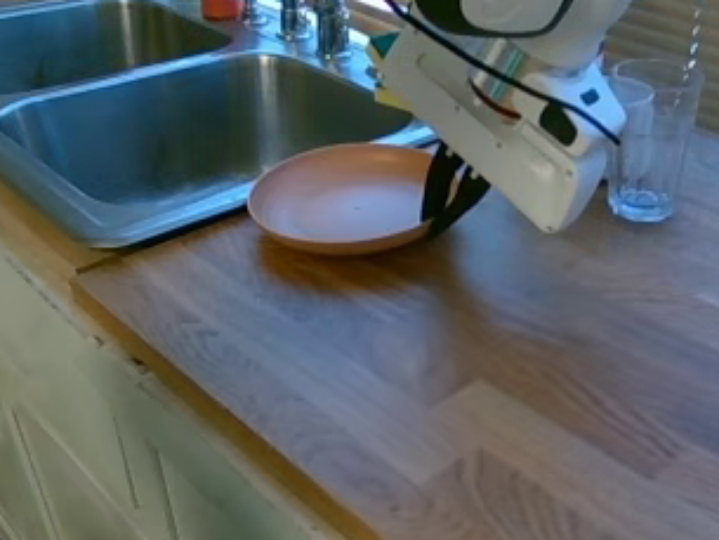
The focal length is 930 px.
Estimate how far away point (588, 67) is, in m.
0.655
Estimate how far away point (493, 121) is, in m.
0.702
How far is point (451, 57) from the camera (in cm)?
69.8
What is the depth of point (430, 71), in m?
0.718
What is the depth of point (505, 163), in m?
0.708
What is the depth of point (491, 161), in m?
0.715
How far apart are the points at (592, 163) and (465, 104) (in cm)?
11.1
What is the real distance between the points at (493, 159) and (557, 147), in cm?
6.6
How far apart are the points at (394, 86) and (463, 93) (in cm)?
6.5
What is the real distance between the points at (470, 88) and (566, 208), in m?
0.118
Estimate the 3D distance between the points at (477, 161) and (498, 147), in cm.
2.5
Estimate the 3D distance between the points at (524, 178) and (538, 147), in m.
0.028
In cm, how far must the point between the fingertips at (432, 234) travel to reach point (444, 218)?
3.5
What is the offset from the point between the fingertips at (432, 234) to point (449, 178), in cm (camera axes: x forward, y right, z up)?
-5.2, 1.6, 4.3
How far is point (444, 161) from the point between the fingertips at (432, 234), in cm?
8.0
